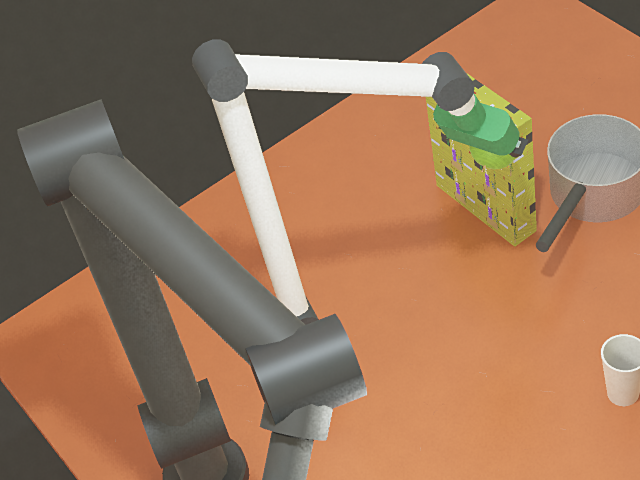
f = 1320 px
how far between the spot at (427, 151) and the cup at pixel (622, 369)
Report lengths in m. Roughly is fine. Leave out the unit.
0.6
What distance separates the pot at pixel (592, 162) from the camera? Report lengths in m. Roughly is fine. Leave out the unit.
2.4
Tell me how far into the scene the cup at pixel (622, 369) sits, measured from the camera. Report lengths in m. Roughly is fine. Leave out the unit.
2.0
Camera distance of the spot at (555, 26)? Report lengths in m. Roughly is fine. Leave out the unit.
2.6
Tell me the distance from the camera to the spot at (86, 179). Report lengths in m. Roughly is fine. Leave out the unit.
1.6
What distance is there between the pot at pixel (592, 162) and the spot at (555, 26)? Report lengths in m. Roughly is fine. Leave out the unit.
0.4
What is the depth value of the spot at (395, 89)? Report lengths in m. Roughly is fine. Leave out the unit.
1.7
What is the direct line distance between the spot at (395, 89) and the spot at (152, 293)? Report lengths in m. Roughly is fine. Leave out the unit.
0.4
